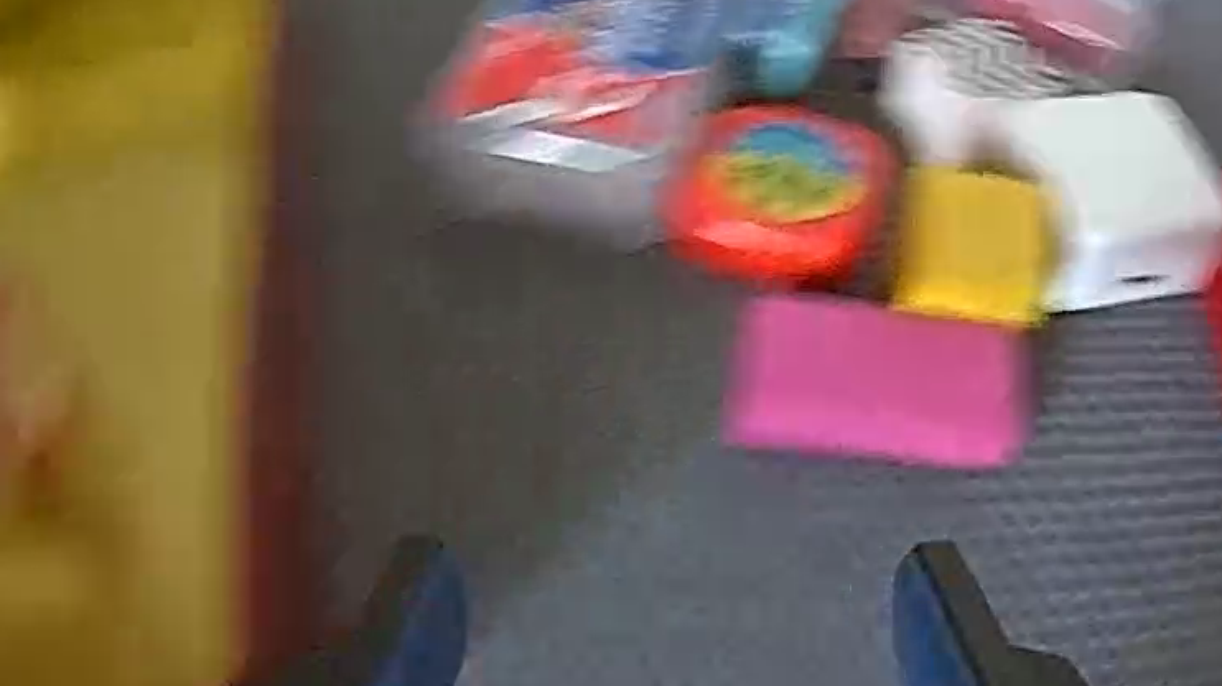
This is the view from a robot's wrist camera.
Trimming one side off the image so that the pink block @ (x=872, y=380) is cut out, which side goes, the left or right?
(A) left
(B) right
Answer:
(B)
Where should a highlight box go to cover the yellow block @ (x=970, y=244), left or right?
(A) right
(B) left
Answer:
(A)
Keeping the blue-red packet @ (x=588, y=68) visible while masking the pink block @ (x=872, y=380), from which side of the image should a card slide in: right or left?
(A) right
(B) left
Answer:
(A)
